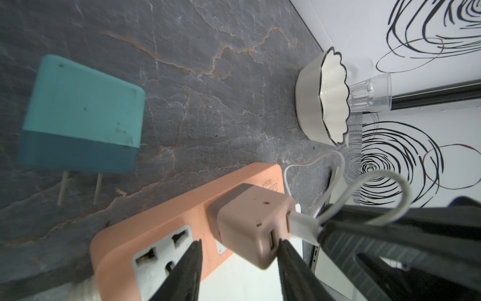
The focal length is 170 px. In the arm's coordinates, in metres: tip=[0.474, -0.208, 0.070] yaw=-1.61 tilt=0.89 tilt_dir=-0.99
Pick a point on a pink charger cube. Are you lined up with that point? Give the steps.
Pink charger cube: pixel (255, 221)
Where the gripper would land, going straight down: (238, 247)
Error right in the image ≈ 0.002 m
Error up in the image ≈ 0.016 m
Image right, in the arm's axes = (cos(yaw), sin(yaw)) = (cos(-1.61), sin(-1.61)) = (-0.039, -0.999)
Image up, in the arm's axes = (-sin(yaw), cos(yaw)) = (0.999, -0.039)
Move = error right × image right + error up × image up = 0.002 × (-0.039, -0.999) + 0.016 × (0.999, -0.039) = (0.016, -0.003) m
New position = tip + move = (0.474, -0.208) + (0.016, -0.003) = (0.490, -0.211) m
Distance to move = √(0.016² + (-0.003)²) = 0.016 m
Lined up (within 0.02 m)? 0.016 < 0.02, so yes
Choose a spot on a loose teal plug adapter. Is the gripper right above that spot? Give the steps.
Loose teal plug adapter: pixel (83, 104)
Where the gripper would land, going straight down: (238, 247)
Error right in the image ≈ -0.063 m
Error up in the image ≈ 0.072 m
Image right, in the arm's axes = (cos(yaw), sin(yaw)) = (cos(-1.61), sin(-1.61)) = (-0.039, -0.999)
Image up, in the arm's axes = (-sin(yaw), cos(yaw)) = (0.999, -0.039)
Move = error right × image right + error up × image up = -0.063 × (-0.039, -0.999) + 0.072 × (0.999, -0.039) = (0.074, 0.060) m
New position = tip + move = (0.474, -0.208) + (0.074, 0.060) = (0.548, -0.148) m
Distance to move = √(0.074² + 0.060²) = 0.095 m
Lined up (within 0.02 m)? 0.095 ≥ 0.02, so no
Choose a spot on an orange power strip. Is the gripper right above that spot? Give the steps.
Orange power strip: pixel (156, 221)
Where the gripper would land, going straight down: (238, 247)
Error right in the image ≈ -0.032 m
Error up in the image ≈ 0.013 m
Image right, in the arm's axes = (cos(yaw), sin(yaw)) = (cos(-1.61), sin(-1.61)) = (-0.039, -0.999)
Image up, in the arm's axes = (-sin(yaw), cos(yaw)) = (0.999, -0.039)
Move = error right × image right + error up × image up = -0.032 × (-0.039, -0.999) + 0.013 × (0.999, -0.039) = (0.014, 0.031) m
New position = tip + move = (0.474, -0.208) + (0.014, 0.031) = (0.488, -0.177) m
Distance to move = √(0.014² + 0.031²) = 0.034 m
Lined up (within 0.02 m)? 0.034 ≥ 0.02, so no
